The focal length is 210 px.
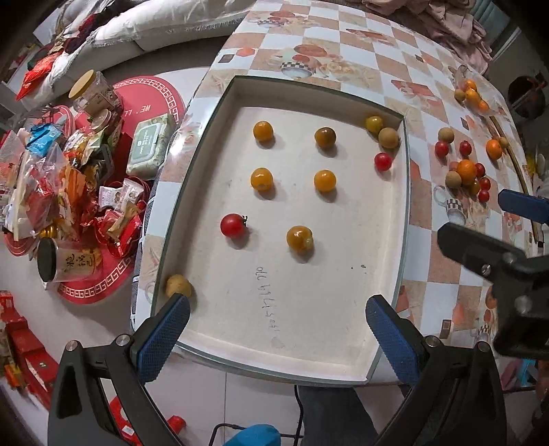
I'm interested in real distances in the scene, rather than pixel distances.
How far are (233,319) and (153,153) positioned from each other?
367 mm

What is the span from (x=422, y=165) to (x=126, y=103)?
2.579ft

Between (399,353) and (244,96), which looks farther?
(244,96)

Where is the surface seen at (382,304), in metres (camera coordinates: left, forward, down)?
(-0.053, 0.093, 0.036)

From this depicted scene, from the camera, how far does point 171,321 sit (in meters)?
0.08

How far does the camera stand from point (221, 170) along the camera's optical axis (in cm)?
21.0

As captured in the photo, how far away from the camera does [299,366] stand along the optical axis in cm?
17.3

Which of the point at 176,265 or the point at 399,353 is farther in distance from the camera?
the point at 176,265

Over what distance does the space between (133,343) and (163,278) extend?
12.1 cm

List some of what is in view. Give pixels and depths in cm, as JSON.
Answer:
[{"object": "tray", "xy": [222, 104], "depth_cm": 19.6}, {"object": "dull brown longan", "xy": [388, 137], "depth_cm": 19.5}, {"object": "glossy red tomato", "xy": [233, 225], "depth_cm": 18.0}]

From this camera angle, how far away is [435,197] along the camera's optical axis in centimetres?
21.1

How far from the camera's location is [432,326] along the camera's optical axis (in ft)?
0.62

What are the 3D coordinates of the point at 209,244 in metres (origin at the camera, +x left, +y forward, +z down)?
(0.065, 0.197, 0.010)

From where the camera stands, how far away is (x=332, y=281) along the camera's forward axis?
19.1 cm

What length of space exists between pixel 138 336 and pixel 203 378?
0.87m

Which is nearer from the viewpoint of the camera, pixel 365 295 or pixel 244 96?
pixel 365 295

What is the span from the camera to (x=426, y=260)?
0.20 m

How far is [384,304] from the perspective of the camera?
0.305 feet
